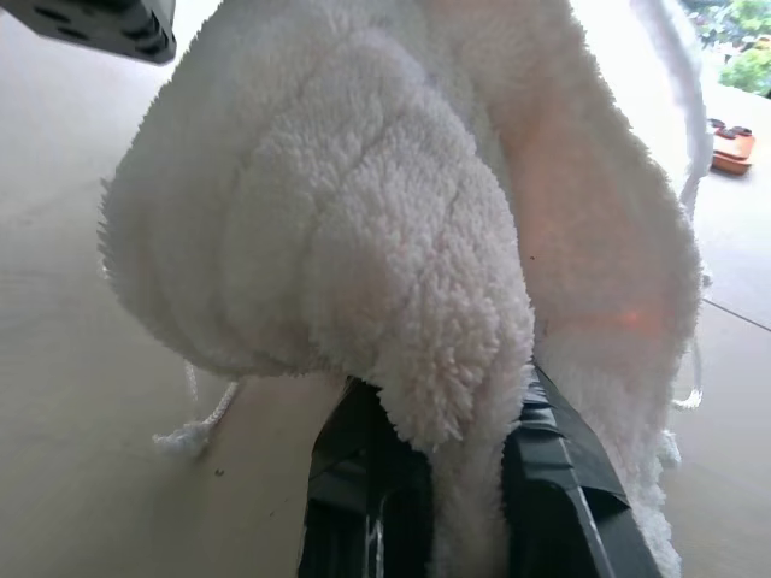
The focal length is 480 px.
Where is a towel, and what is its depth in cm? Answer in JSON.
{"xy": [405, 195], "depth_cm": 5.9}
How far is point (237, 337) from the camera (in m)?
0.07
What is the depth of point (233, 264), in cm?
6.2
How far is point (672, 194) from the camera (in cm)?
8.4
